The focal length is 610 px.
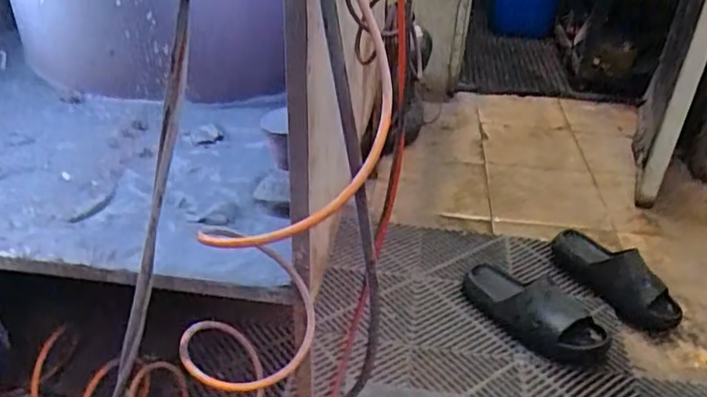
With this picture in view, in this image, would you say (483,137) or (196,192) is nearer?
(196,192)

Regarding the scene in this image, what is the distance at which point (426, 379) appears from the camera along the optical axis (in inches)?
41.31

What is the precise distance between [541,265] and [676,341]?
0.281 meters

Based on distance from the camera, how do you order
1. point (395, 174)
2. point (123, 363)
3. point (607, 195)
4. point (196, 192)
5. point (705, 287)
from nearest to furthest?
1. point (123, 363)
2. point (395, 174)
3. point (196, 192)
4. point (705, 287)
5. point (607, 195)

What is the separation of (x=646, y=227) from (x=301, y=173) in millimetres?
1111

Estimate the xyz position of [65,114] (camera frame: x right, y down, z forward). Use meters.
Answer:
(-0.567, -0.166, 1.202)

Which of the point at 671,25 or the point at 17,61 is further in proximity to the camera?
the point at 671,25

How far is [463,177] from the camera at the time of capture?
5.386ft

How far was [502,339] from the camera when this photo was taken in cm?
110.5

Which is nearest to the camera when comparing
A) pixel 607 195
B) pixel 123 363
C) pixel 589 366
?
pixel 123 363

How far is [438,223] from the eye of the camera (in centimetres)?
145.6

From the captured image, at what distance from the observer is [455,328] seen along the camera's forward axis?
1.136m

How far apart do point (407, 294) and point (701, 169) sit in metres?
1.013

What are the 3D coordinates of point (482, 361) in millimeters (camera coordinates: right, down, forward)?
(228, 288, 1076)

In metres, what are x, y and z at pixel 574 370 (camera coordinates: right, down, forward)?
(0.379, 0.295, 1.047)

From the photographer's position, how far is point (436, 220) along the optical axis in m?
1.479

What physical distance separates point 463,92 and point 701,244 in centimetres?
96.0

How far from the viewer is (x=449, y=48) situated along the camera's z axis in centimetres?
185.6

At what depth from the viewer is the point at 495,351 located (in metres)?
1.088

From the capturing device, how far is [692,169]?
170.6 centimetres

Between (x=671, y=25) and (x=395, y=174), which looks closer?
(x=395, y=174)

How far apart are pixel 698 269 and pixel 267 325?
3.091 ft

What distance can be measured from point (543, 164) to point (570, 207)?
0.711ft
